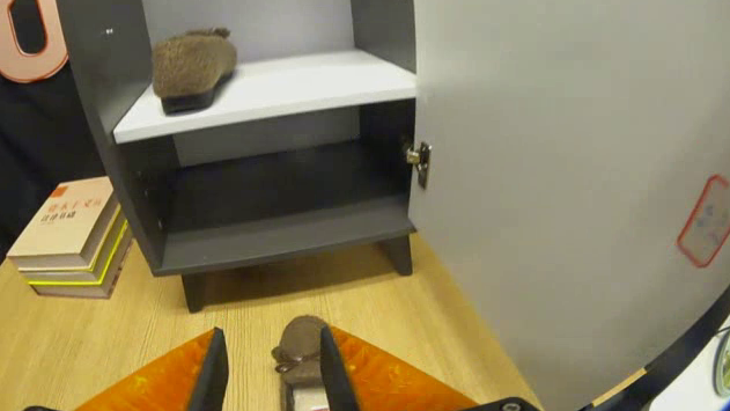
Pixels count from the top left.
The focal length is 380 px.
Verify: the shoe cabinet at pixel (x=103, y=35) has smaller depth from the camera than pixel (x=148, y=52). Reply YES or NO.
YES.
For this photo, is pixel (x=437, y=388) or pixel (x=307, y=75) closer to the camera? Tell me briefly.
Closer: pixel (x=437, y=388)
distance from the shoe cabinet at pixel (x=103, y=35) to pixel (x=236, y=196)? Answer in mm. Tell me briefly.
I get 319 mm.
